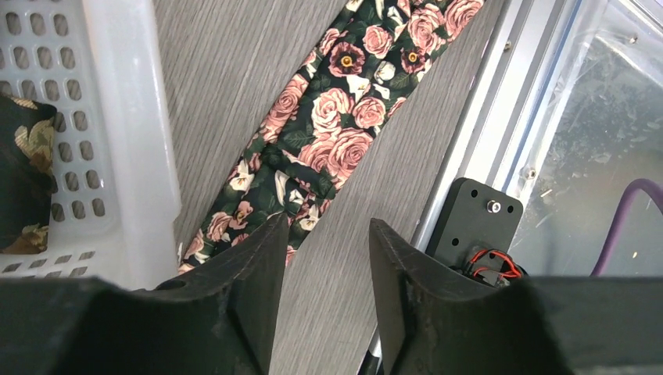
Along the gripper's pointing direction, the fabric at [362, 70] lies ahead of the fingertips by 12.0 cm.
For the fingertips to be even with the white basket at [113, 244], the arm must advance 1.7 cm.
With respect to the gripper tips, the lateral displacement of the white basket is 12.5 cm to the left.
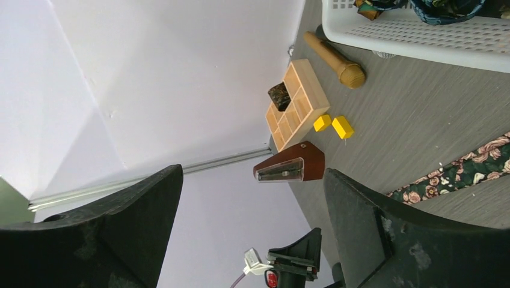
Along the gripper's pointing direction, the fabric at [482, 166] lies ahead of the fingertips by 12.5 cm.
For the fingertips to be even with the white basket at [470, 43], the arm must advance 18.1 cm.
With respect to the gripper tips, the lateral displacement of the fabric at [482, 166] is 31.9 cm to the right.
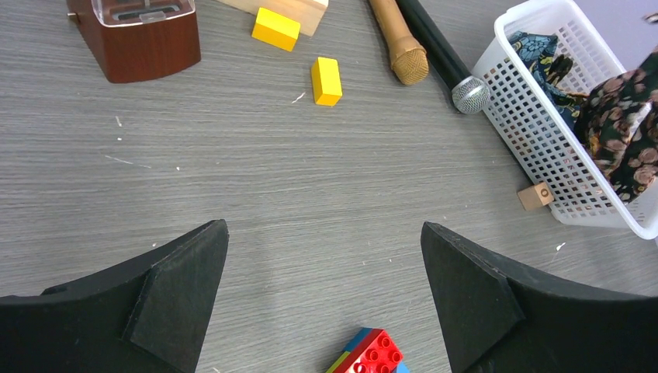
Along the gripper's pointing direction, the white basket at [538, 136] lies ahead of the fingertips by 26.8 cm.
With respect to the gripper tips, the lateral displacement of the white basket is 29.5 cm to the right.
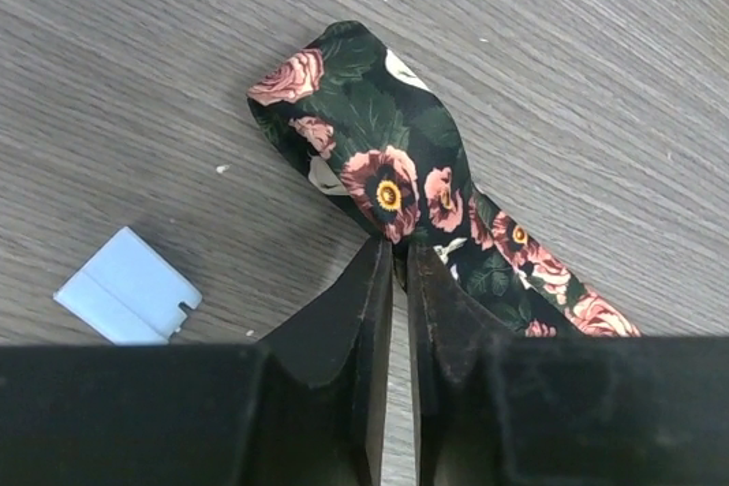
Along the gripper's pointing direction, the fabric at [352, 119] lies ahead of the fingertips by 2.5 cm.
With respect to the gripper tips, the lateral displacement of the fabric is 1.0 cm to the left.
